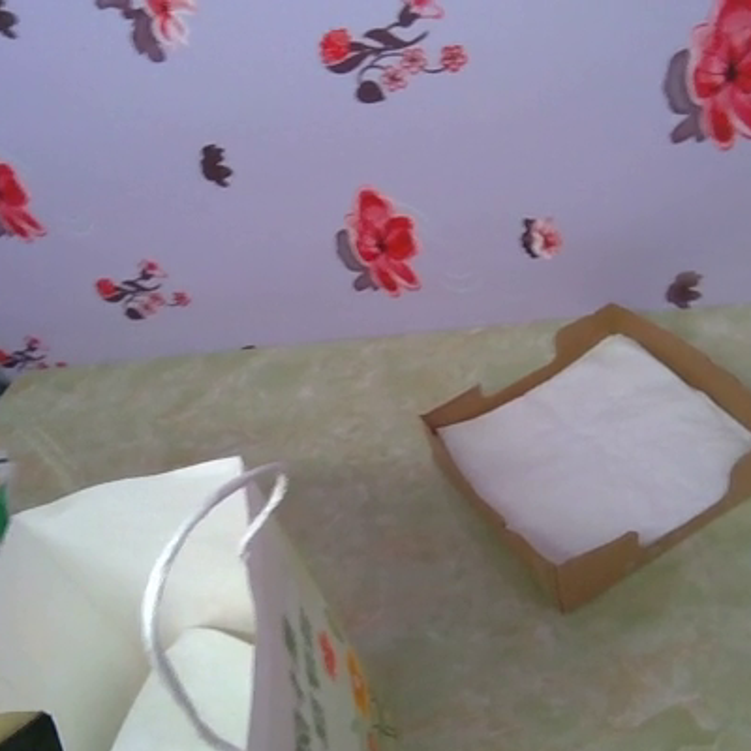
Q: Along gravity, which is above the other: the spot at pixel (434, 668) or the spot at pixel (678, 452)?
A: the spot at pixel (678, 452)
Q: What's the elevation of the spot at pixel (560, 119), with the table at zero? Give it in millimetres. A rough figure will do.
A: 202 millimeters
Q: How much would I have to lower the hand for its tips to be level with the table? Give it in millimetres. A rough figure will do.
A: 378 millimeters
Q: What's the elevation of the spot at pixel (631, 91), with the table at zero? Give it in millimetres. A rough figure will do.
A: 215 millimeters
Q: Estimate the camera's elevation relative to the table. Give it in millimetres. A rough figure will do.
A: 467 millimeters
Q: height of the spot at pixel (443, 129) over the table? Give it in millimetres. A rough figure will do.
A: 212 millimeters
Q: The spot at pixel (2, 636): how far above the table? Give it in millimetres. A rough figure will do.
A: 250 millimeters
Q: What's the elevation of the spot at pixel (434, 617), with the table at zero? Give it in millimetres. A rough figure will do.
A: 0 millimeters
